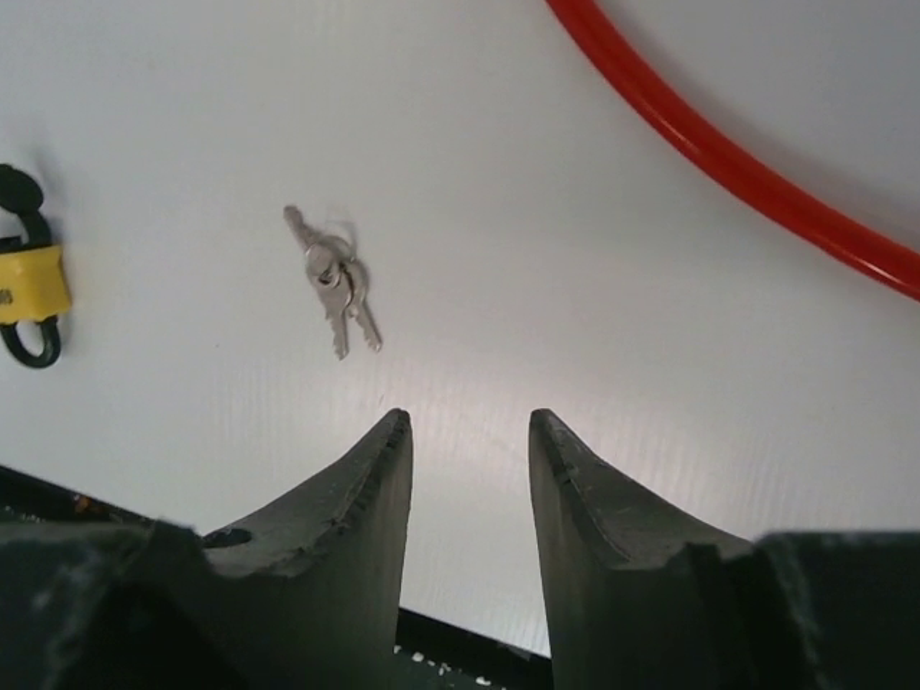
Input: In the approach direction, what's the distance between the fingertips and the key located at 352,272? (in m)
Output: Roughly 0.107 metres.
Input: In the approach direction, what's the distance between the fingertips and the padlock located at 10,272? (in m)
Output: Roughly 0.132 metres.
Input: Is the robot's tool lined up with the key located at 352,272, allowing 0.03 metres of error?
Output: no
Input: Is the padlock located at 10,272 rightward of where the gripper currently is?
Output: no
